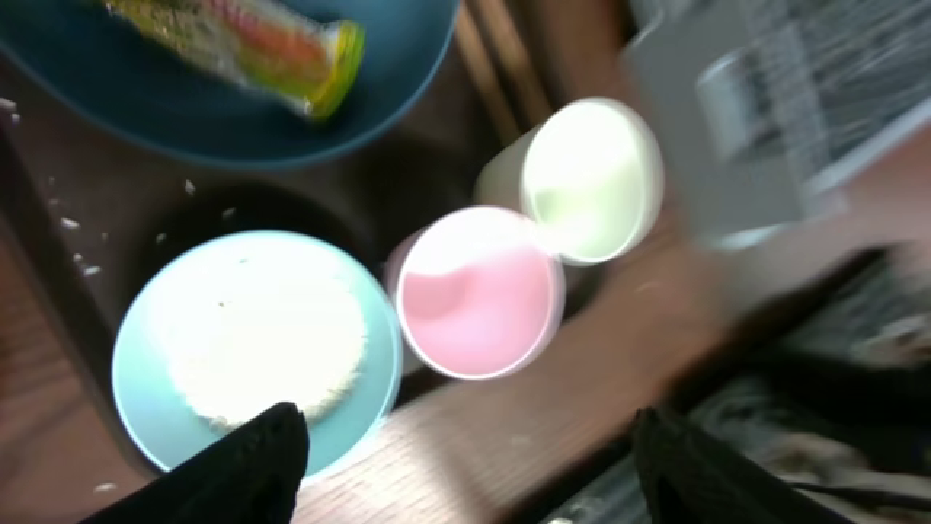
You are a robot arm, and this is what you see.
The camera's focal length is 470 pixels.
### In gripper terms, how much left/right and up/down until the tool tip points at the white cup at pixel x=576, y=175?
right: 2.0 inches, up: 0.4 inches

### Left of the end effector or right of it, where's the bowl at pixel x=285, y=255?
left

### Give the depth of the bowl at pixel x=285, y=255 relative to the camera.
8.8 inches

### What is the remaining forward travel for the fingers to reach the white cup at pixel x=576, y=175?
5.9 inches

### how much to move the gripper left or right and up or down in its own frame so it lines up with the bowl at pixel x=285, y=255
left: 3.4 inches, down: 0.9 inches

